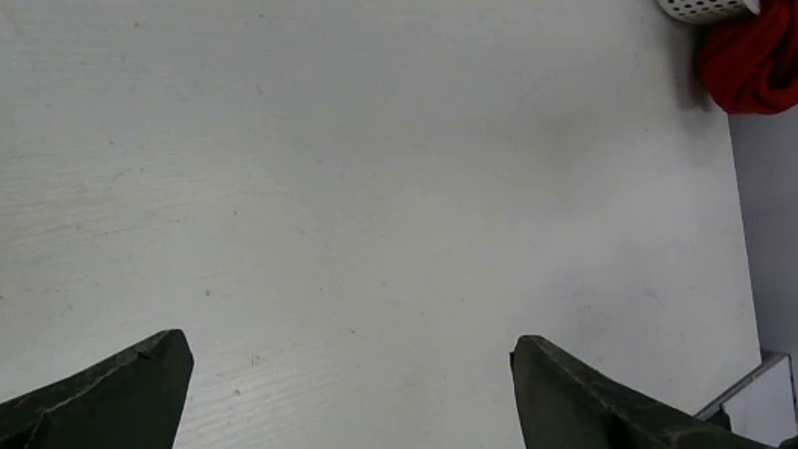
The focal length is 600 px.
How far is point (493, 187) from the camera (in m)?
0.444
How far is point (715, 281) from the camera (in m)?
0.660
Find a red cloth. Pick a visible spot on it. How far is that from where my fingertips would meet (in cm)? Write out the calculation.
Where the fingertips would meet: at (347, 347), depth ≈ 14.9 cm
Red cloth: at (756, 62), depth ≈ 56.2 cm
Forward = object depth − fingertip depth = 56.2 − 14.9 = 41.3 cm
Right of the fingertips ≈ 37.5 cm
Down from the fingertips ≈ -22.4 cm
Total distance = √(forward² + right² + down²) = √(41.3² + 37.5² + (-22.4)²) = 60.1 cm
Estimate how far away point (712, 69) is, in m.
0.602
